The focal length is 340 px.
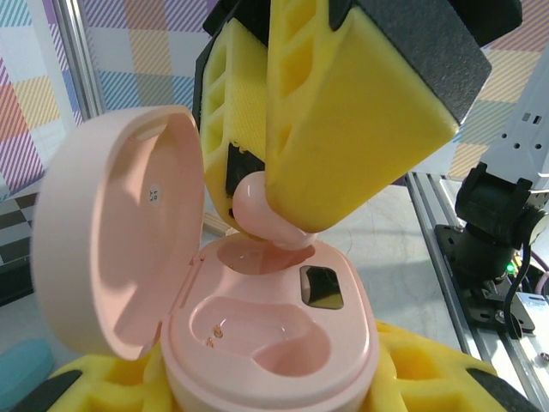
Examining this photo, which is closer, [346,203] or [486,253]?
[346,203]

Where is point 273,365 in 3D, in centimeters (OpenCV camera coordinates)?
(0.1, 3.3, 7.0)

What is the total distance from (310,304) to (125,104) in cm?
83.5

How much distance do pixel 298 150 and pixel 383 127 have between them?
0.64 inches

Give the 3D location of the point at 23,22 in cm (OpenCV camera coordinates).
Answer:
(-45.4, -34.0, 61.6)

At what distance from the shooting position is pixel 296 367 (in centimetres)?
7.0

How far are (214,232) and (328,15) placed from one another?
0.47 m

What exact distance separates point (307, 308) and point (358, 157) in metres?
0.04

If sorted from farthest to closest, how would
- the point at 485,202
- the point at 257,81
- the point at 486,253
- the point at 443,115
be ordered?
the point at 486,253 → the point at 485,202 → the point at 257,81 → the point at 443,115

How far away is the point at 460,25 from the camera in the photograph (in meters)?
0.07

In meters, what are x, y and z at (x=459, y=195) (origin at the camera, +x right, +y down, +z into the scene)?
(0.229, -0.014, 0.404)

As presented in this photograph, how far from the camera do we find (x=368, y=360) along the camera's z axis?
0.230 feet

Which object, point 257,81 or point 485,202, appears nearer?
point 257,81

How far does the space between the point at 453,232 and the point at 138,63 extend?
707 millimetres

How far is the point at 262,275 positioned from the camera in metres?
0.09

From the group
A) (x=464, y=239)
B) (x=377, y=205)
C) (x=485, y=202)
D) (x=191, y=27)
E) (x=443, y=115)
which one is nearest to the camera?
(x=443, y=115)

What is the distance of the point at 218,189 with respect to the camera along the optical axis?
3.38 inches

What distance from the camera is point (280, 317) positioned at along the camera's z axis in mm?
77

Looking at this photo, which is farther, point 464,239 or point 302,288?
point 464,239

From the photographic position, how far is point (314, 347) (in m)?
0.07

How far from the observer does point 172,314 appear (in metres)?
0.08

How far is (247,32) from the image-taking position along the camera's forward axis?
9.9 cm

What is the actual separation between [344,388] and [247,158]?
0.06 meters
